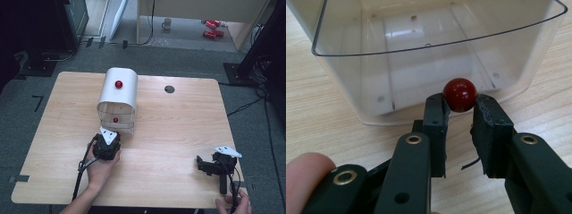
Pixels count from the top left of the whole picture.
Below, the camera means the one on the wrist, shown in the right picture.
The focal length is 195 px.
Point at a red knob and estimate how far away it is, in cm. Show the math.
Pixel: (460, 94)
Edges: (453, 79), (468, 110)
Size in the image = √((468 − 453)² + (110 − 79)²) = 34 px
True size ≈ 2.0 cm
Distance = focal length × true size / size in the image = 195 × 2.0 / 34 = 11.5 cm
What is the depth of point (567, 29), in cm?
22.6
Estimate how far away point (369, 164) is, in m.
0.140
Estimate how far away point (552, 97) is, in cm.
16.9
